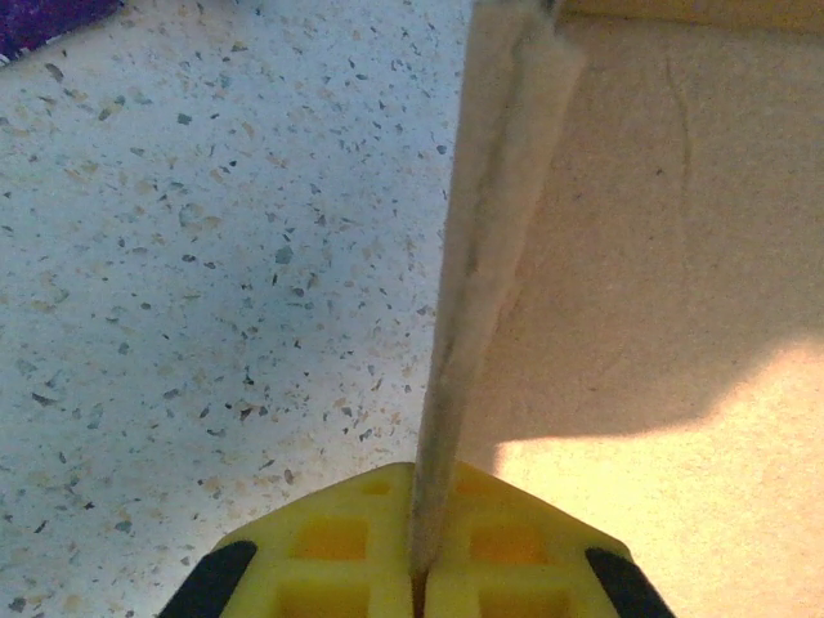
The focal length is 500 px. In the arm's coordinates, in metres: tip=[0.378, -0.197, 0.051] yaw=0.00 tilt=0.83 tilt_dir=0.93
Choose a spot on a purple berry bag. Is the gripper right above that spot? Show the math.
Purple berry bag: at (32, 25)
Going straight down, the gripper lands at: (332, 465)
Gap right in the picture: about -0.070 m
Gap up in the picture: about 0.089 m
Picture right, in the arm's axes = (cos(yaw), sin(yaw)) = (cos(0.00), sin(0.00)) = (1.000, 0.000)
Picture up, in the arm's axes = (-sin(yaw), cos(yaw)) = (0.000, 1.000)
Move = gap right * picture right + gap up * picture up = -0.070 * (1.000, 0.000) + 0.089 * (0.000, 1.000) = (-0.070, 0.089) m
Target = tip + move = (0.378, -0.197) + (-0.070, 0.089) = (0.308, -0.108) m
Length of the move = sqrt((-0.070)^2 + 0.089^2) = 0.113 m
Lined up (within 0.02 m)? 0.113 >= 0.02, so no
